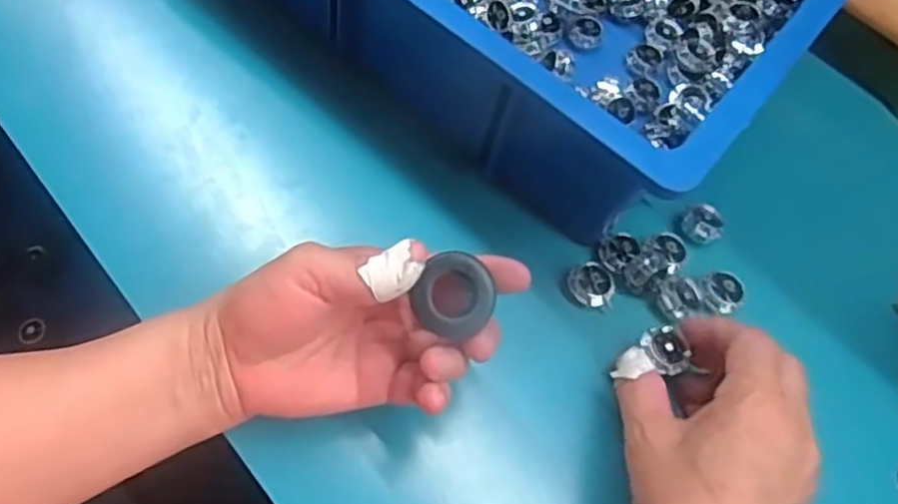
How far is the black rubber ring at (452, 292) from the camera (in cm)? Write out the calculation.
Endpoints: (454, 251), (454, 345)
Actual span ≈ 4.2 cm
Span in the image = 345 - 251 = 94 px
Focal length ≈ 720 px
Distance = focal length * actual span / span in the image = 720 * 4.2 / 94 = 32.2 cm
